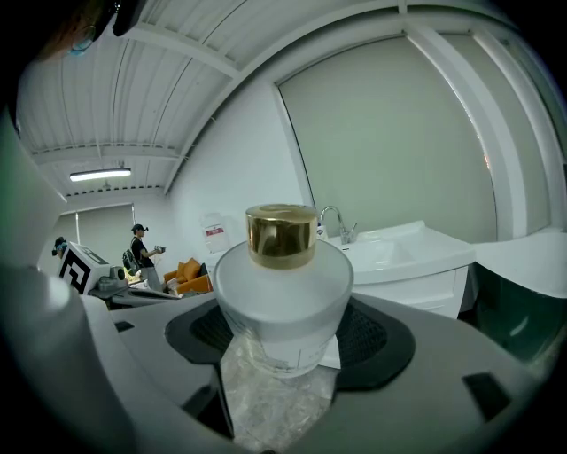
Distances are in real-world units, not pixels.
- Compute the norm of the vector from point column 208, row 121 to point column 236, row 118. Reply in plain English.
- About 0.85 m apart.
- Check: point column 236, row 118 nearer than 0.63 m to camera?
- no
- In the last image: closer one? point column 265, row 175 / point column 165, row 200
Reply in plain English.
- Point column 265, row 175 is in front.
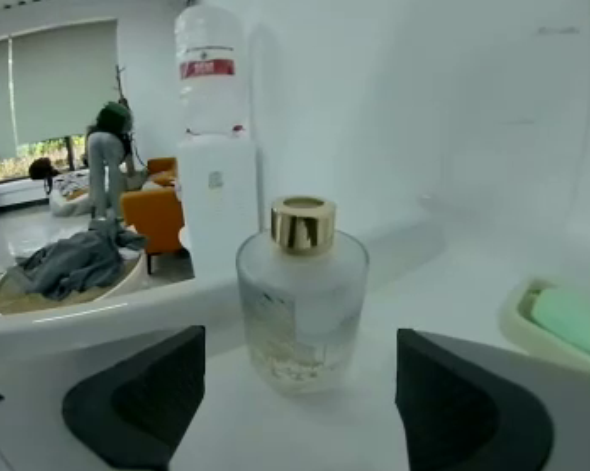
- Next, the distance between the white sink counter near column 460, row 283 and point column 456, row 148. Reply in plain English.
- Just about 0.17 m.
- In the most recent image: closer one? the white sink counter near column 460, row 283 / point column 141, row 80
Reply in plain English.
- The white sink counter near column 460, row 283, by the look of it.
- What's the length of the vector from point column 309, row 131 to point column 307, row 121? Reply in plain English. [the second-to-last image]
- Estimated: 0.11 m.
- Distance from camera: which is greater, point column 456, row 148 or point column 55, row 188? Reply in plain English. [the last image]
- Point column 55, row 188 sits farther back.
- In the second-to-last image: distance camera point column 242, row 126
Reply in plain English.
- About 1.29 m.
